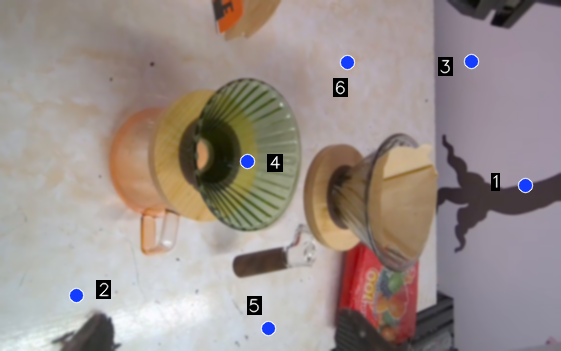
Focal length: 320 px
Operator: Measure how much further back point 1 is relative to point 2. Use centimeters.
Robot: 48.3 centimetres
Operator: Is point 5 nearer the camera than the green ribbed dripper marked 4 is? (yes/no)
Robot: no
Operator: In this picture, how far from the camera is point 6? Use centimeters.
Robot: 55.8 centimetres
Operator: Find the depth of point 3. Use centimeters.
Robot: 80.5 centimetres
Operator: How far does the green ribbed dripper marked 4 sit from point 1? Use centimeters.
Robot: 70.4 centimetres
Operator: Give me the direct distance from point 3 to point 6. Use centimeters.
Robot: 40.6 centimetres
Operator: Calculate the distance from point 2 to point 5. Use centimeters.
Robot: 25.1 centimetres
